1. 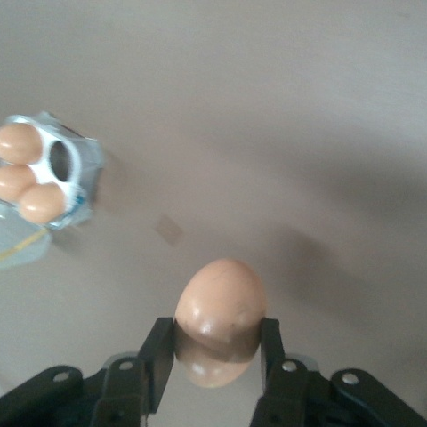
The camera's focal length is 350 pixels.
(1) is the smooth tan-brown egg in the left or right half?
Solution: Left
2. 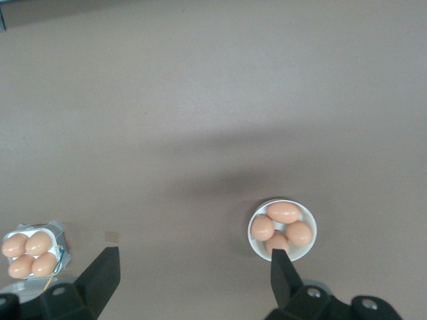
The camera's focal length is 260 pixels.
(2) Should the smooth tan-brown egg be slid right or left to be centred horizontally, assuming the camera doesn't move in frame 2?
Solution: Left
